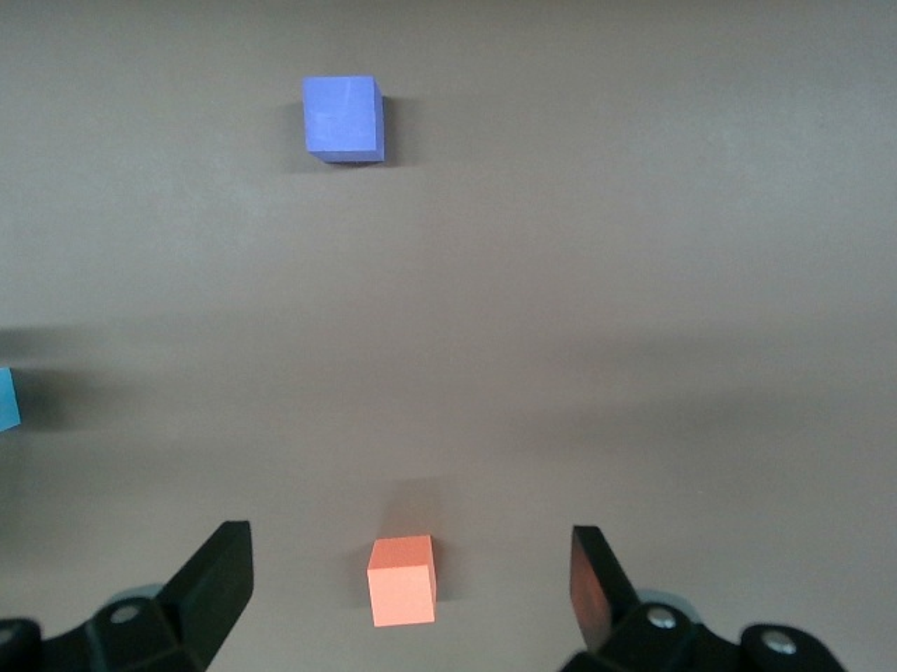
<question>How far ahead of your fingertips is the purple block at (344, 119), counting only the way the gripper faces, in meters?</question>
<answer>Approx. 0.317 m.</answer>
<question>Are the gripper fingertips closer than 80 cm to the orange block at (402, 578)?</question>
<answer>Yes.</answer>
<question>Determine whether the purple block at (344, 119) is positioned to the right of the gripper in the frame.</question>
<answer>No.</answer>
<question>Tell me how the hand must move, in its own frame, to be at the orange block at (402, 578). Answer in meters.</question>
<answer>Left: 0.034 m / down: 0.219 m / forward: 0.346 m.</answer>
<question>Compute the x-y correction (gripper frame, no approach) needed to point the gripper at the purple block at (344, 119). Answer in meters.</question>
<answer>Left: 0.077 m / up: 0.208 m.</answer>
